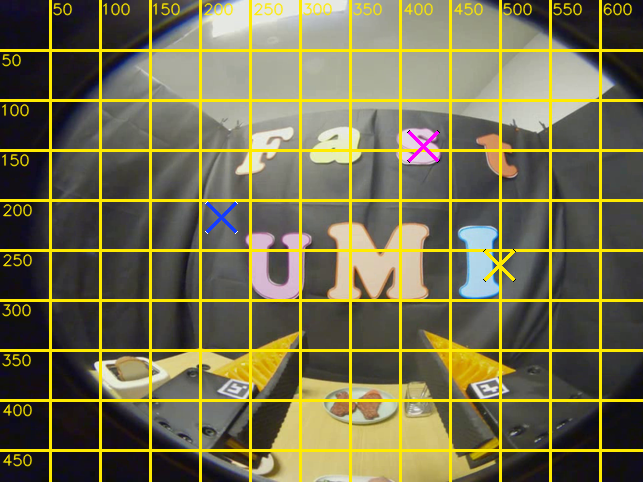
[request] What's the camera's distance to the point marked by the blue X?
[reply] About 94.3 centimetres
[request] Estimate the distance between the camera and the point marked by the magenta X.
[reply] About 76.5 centimetres
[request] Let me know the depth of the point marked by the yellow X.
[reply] About 59.6 centimetres
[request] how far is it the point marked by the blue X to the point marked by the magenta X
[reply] About 94.9 centimetres
